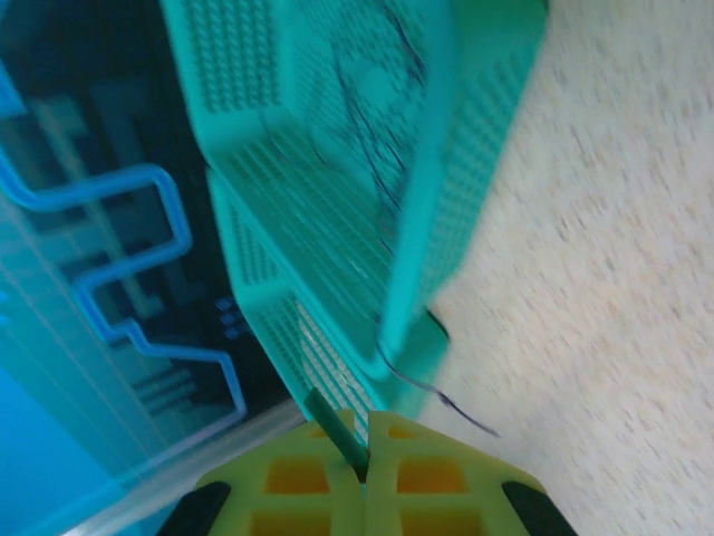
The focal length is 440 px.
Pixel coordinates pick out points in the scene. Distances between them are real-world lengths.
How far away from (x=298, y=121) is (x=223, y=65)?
3.58 inches

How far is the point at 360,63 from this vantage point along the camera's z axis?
1.133ft

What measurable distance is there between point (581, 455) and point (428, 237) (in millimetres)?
233

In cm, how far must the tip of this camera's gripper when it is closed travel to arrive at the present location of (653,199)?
19.1

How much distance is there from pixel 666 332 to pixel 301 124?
382 millimetres

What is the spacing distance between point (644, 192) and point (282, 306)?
0.520 meters

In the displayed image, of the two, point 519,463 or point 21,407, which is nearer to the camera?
point 519,463

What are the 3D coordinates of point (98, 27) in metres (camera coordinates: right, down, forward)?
(-0.229, -0.216, 0.380)

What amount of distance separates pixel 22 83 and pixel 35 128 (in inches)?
1.61

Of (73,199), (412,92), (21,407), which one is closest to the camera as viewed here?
(412,92)

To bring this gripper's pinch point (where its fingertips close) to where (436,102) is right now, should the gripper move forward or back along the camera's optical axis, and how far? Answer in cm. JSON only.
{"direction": "forward", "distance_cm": 5.8}

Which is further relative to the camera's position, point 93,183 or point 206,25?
point 93,183

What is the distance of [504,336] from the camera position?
1.102 ft

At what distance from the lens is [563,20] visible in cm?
20.8

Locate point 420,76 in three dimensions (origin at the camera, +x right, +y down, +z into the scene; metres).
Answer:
(0.042, -0.133, 0.294)

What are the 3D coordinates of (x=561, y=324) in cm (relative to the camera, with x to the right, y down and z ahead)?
(13.3, 3.4, 28.4)

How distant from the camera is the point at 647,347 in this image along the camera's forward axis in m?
0.238

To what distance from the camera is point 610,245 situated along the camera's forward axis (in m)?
0.233

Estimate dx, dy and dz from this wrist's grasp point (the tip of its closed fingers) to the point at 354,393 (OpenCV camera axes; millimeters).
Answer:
(-7, 123, 476)

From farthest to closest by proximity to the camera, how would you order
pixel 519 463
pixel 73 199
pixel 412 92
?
pixel 73 199
pixel 519 463
pixel 412 92

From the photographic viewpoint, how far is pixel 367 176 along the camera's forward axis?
0.404 meters

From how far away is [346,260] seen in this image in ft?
1.212

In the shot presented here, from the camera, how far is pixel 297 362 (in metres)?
0.604

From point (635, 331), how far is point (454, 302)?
15.1 centimetres

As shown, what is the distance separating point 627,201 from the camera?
0.216m

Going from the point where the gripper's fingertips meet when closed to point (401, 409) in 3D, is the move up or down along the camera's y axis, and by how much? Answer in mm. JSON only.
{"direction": "down", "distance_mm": 81}

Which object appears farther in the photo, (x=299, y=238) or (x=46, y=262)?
(x=46, y=262)
